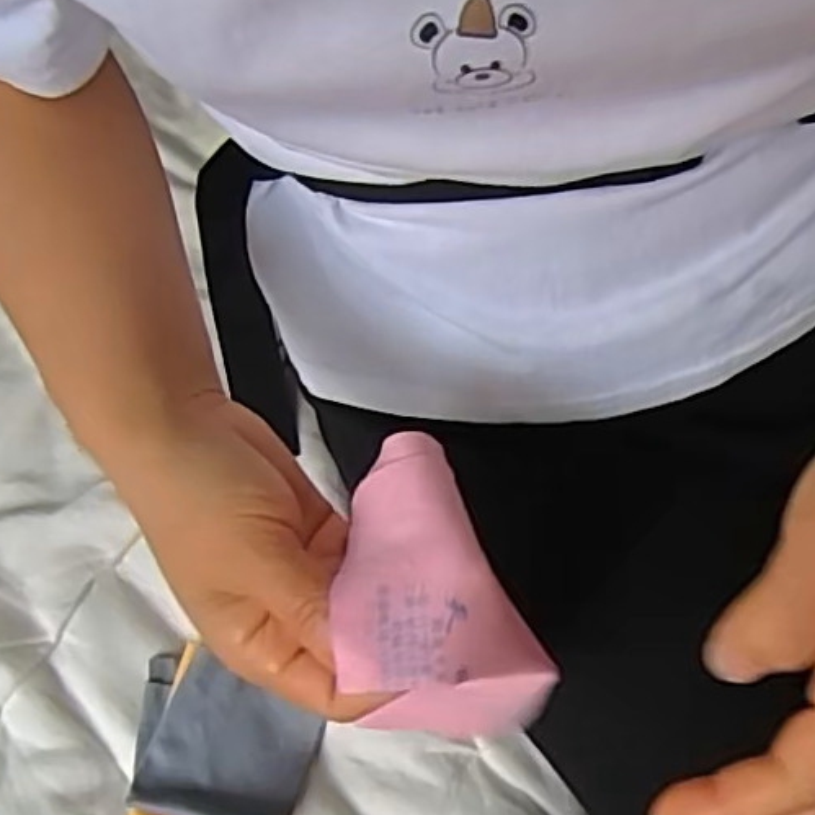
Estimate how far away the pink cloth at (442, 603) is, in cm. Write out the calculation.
Endpoints: (383, 444), (529, 725)
Real size ~ 9.8 cm
Size in the image = sqrt((529 - 383)**2 + (725 - 444)**2) = 317 px
Focal length ~ 910 px
Depth = focal length * real size / size in the image = 910 * 9.8 / 317 = 28.1 cm
